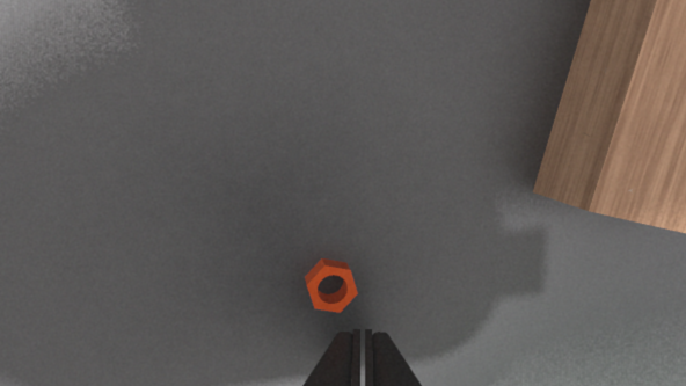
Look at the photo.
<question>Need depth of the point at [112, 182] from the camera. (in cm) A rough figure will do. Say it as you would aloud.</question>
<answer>Nine centimetres</answer>
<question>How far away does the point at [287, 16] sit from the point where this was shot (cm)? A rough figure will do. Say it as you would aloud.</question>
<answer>Nine centimetres</answer>
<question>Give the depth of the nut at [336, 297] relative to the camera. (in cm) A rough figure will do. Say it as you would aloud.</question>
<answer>Ten centimetres</answer>
